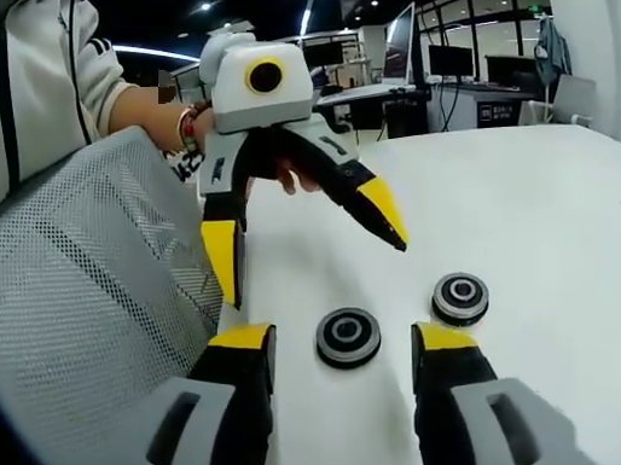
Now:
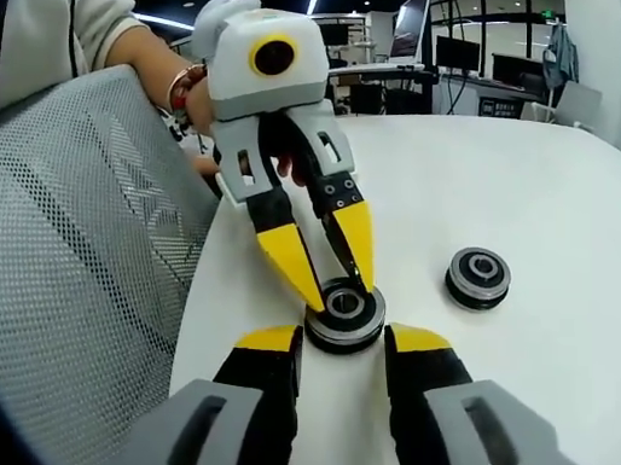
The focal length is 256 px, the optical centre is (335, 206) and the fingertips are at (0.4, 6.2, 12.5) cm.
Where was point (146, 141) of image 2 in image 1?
[161, 190]
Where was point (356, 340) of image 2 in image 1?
[358, 357]
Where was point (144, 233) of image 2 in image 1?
[168, 273]
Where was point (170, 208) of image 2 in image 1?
[184, 241]
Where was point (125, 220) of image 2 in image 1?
[151, 265]
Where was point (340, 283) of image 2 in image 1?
[342, 312]
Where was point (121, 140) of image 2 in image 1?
[138, 194]
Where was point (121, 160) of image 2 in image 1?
[140, 210]
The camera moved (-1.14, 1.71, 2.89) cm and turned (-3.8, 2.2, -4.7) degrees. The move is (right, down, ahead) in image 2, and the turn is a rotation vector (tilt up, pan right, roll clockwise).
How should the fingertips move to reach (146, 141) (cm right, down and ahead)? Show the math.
In image 1: (161, 190)
Lens distortion: too large to triangulate
Depth by eye ~ 18.7 cm
Right of the camera ~ -17.7 cm
Down from the camera ~ -6.1 cm
From the fingertips = (right, down, depth) - fingertips = (-17.7, -6.1, 18.7) - (0.4, 6.2, 12.5) = (-18.1, -12.3, 6.2) cm
Between the fingers? no
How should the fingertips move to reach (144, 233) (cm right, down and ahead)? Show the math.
In image 1: (168, 273)
Lens distortion: too large to triangulate
Depth by eye ~ 16.1 cm
Right of the camera ~ -15.2 cm
Down from the camera ~ 2.2 cm
From the fingertips = (right, down, depth) - fingertips = (-15.2, 2.2, 16.1) - (0.4, 6.2, 12.5) = (-15.6, -4.0, 3.6) cm
Between the fingers? no
